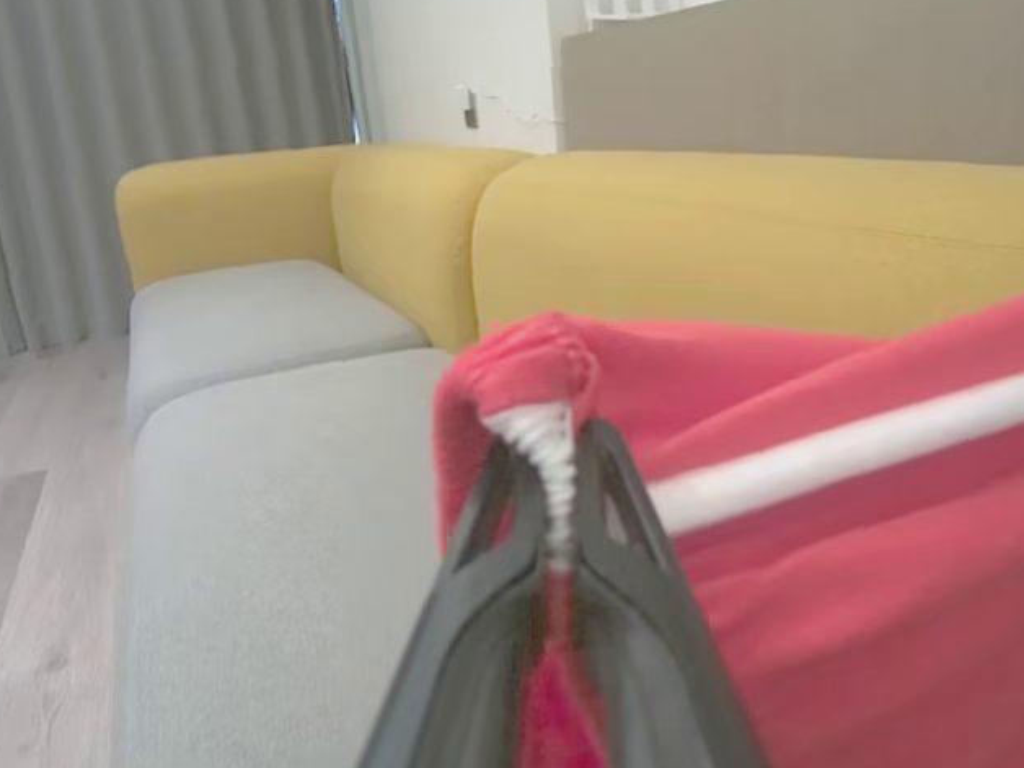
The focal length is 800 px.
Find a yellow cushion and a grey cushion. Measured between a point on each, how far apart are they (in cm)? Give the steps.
Yellow cushion: at (410, 188), depth ≈ 172.8 cm
Grey cushion: at (323, 326), depth ≈ 163.5 cm
Gap across the image ≈ 34.6 cm
Depth gap = 172.8 - 163.5 = 9.3 cm
Distance = √(gap across the image² + depth gap²) = √(34.6² + 9.3²) = 35.8 cm
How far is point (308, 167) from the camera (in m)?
2.502
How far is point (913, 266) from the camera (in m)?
0.599
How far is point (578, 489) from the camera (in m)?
0.087
